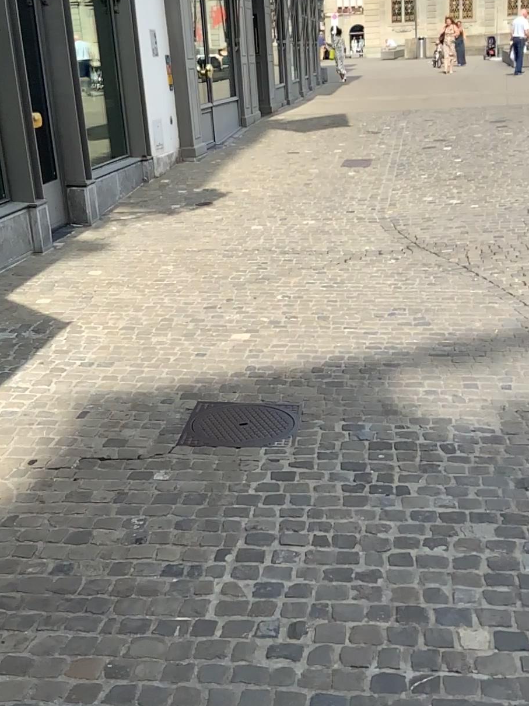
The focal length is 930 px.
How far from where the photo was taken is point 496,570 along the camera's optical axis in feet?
9.73

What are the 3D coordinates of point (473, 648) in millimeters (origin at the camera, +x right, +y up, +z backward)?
(586, -829, -2582)

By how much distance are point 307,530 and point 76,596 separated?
2.71ft

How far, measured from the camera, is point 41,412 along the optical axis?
437 cm

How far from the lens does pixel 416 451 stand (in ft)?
12.7

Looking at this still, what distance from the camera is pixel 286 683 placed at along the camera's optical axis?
2.48m

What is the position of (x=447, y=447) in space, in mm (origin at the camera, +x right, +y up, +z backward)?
(776, -402, -3906)

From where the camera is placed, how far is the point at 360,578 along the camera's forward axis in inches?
117

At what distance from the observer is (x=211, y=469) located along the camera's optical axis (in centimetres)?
377

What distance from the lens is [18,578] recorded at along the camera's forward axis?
303 cm

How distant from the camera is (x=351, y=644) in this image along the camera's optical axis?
2.64 m

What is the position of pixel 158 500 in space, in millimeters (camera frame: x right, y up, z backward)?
(-395, -554, -3526)

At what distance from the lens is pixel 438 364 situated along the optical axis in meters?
4.88
